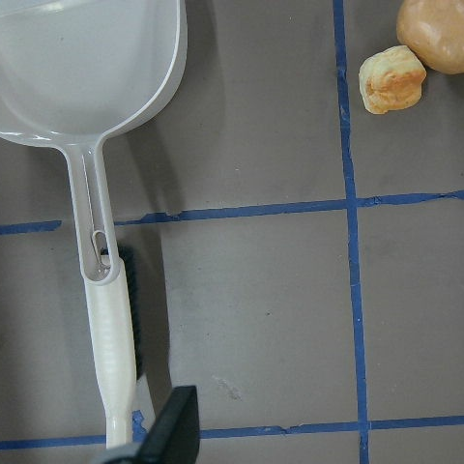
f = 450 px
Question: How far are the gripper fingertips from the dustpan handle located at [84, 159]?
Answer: 334 millimetres

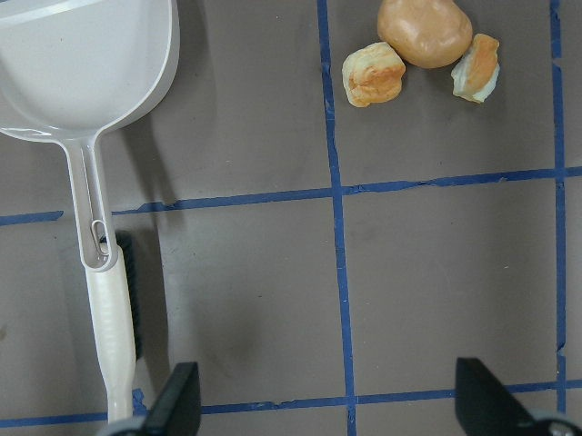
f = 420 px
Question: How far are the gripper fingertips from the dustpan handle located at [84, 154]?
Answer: 335 millimetres

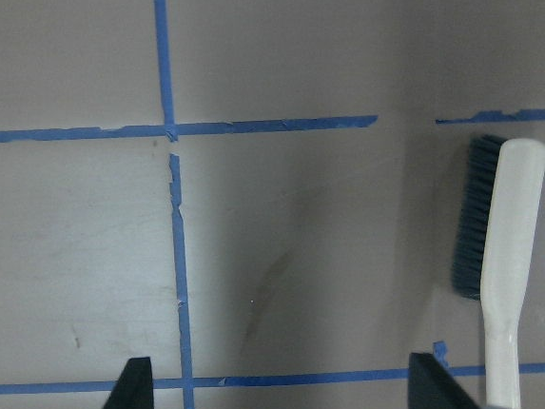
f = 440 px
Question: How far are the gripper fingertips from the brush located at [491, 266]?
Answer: 272 millimetres

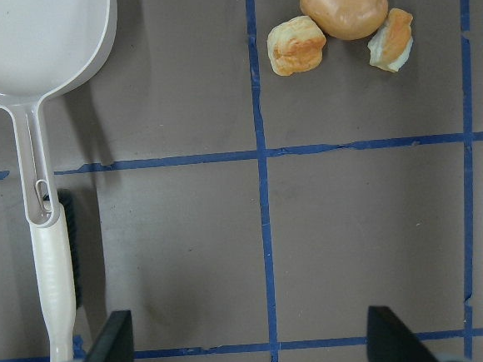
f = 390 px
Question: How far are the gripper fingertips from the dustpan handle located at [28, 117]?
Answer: 332 millimetres

